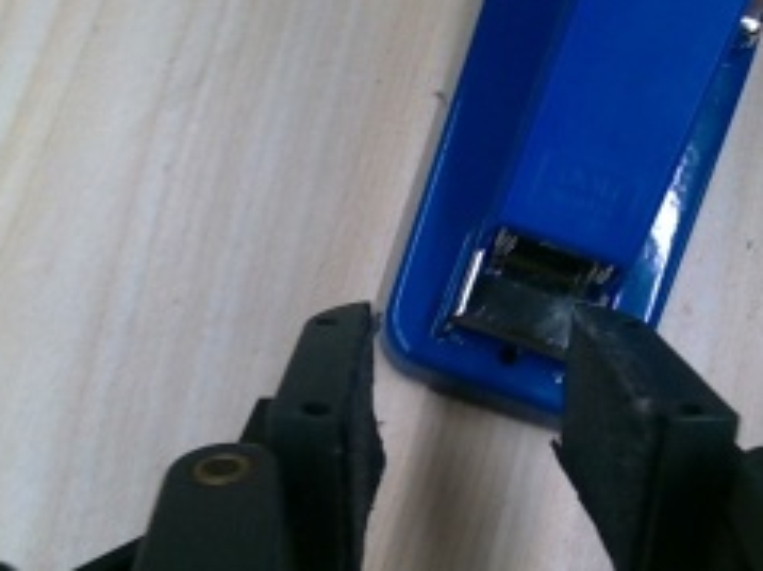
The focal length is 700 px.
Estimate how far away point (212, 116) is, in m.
0.145
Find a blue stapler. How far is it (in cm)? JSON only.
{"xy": [604, 68], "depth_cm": 10.7}
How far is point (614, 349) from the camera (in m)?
0.089
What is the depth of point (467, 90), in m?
0.135
